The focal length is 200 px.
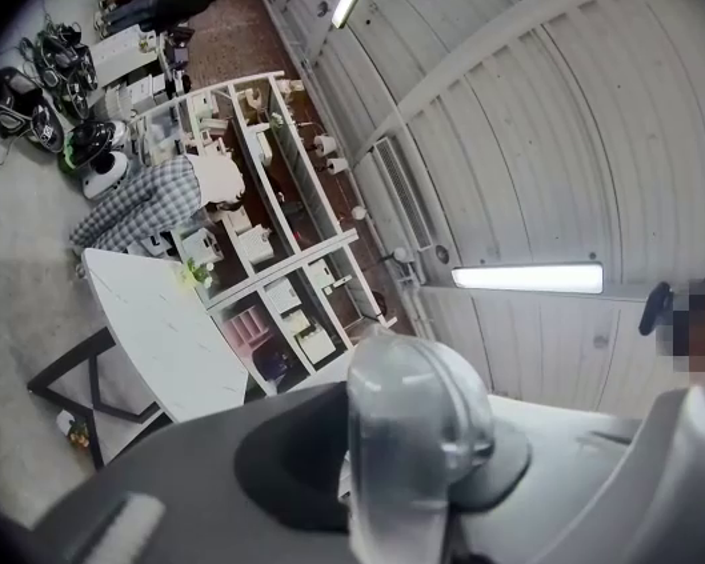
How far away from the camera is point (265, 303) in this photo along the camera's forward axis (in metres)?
1.637

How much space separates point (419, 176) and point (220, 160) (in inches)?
72.85

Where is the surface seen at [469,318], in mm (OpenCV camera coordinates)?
(1506, 467, 2291)

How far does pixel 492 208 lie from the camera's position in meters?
1.432

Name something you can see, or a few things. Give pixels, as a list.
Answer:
- table (151, 335)

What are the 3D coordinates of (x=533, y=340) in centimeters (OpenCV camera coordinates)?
(188.0, 61.9, 155.0)

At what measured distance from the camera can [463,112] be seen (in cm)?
120.7

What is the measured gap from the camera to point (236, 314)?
1915 mm

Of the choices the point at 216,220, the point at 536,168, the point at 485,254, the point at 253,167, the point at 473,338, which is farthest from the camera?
the point at 473,338

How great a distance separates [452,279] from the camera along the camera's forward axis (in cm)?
227.3

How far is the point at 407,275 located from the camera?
255.7cm

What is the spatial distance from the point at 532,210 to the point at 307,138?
2704mm

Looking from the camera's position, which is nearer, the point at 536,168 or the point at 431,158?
the point at 536,168

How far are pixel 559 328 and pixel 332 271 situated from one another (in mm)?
2498

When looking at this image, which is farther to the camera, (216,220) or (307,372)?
(307,372)

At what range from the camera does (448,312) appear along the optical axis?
263.3 cm

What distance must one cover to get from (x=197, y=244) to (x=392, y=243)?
79.41 inches

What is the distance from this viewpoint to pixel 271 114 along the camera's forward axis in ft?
5.262
